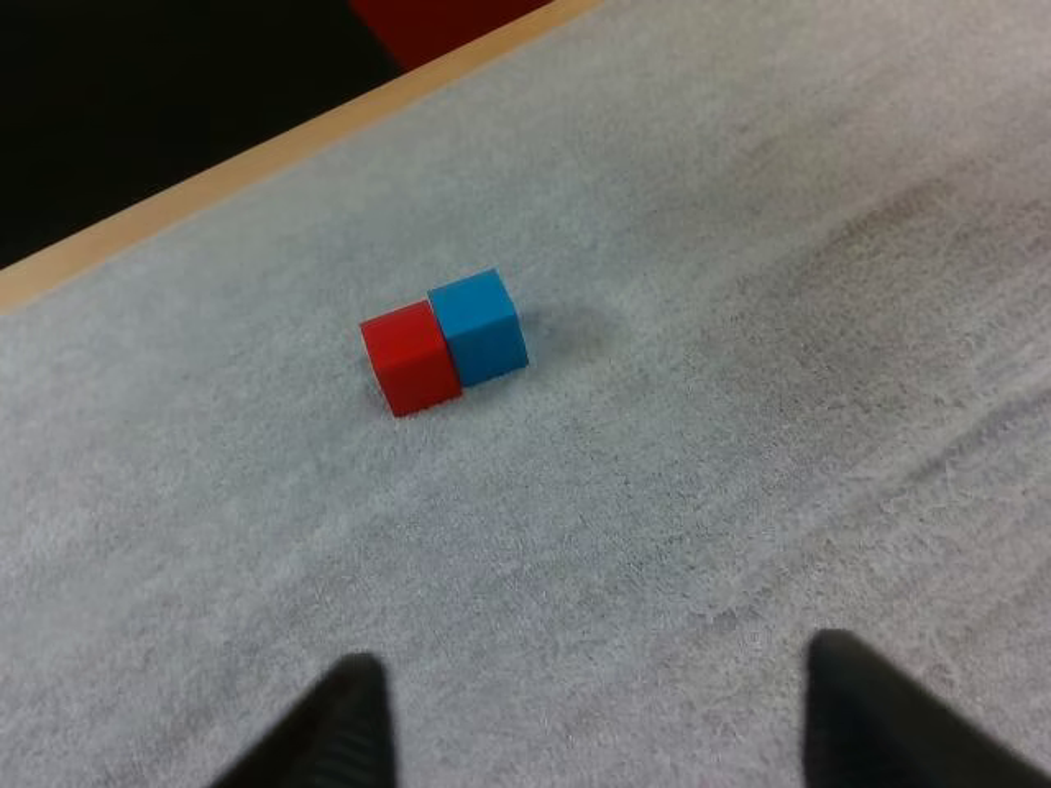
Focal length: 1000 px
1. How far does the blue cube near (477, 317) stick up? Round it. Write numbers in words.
Four centimetres.
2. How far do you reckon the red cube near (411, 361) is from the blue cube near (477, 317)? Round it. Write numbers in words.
Four centimetres.
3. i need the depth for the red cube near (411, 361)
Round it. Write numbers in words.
Fifty-one centimetres.
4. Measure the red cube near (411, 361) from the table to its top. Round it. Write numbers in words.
Four centimetres.
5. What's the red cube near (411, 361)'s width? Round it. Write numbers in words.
Four centimetres.
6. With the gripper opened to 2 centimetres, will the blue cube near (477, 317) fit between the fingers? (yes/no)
No.
